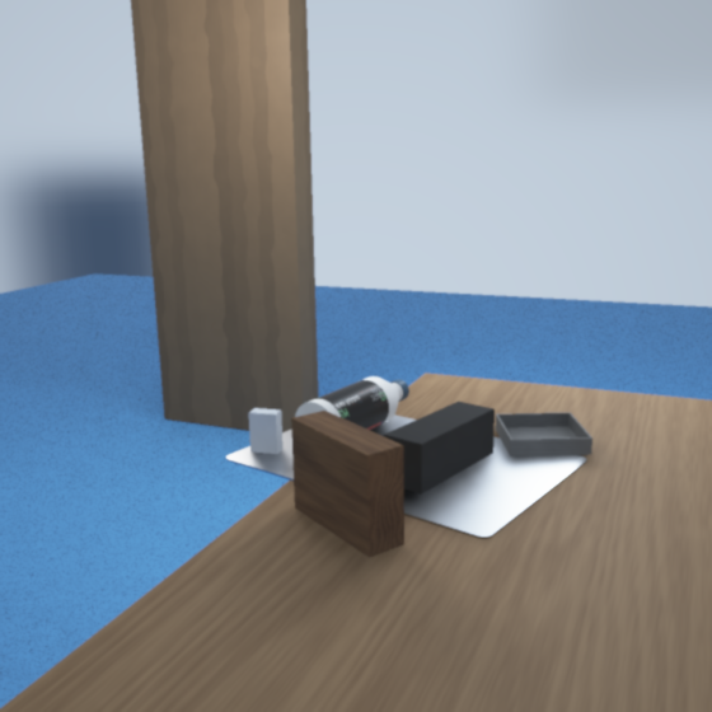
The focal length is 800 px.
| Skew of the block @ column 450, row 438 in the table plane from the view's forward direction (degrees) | 40 |
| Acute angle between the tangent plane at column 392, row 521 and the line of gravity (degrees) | 0 |
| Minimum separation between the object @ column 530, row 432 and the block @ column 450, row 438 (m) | 0.018 |
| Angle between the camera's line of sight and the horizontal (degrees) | 14 |
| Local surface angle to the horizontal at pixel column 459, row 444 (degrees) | 90 |
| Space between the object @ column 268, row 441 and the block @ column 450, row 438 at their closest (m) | 0.158 |
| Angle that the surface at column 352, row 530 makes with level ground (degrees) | 90 |
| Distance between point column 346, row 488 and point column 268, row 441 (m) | 0.256 |
